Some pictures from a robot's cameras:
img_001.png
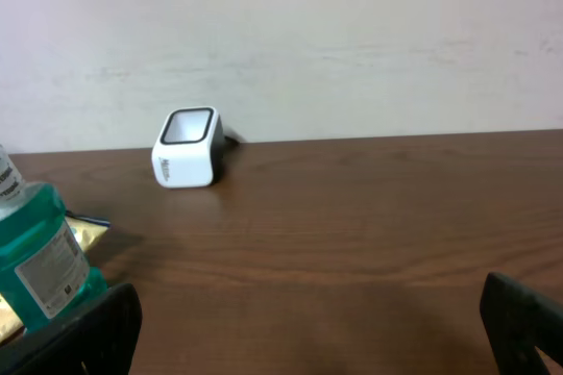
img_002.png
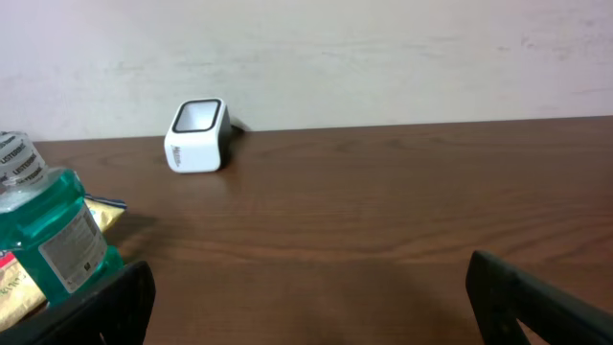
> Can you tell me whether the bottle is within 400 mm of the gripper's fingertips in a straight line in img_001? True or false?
true
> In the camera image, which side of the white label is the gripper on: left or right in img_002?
right
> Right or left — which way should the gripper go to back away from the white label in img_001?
right
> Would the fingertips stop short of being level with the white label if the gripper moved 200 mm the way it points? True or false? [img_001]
false
